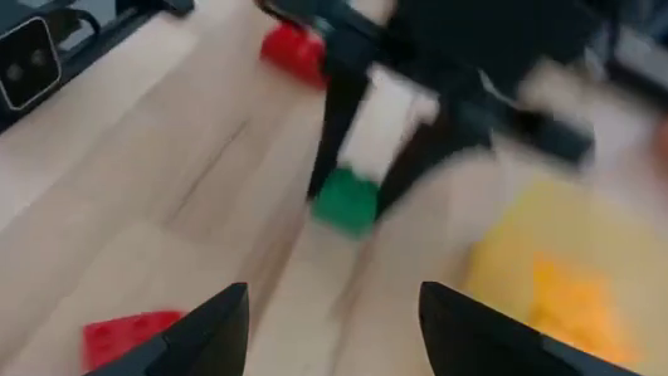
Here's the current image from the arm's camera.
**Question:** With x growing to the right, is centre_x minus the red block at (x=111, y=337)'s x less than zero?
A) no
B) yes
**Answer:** A

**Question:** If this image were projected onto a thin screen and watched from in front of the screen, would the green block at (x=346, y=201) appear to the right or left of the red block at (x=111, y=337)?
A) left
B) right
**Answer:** B

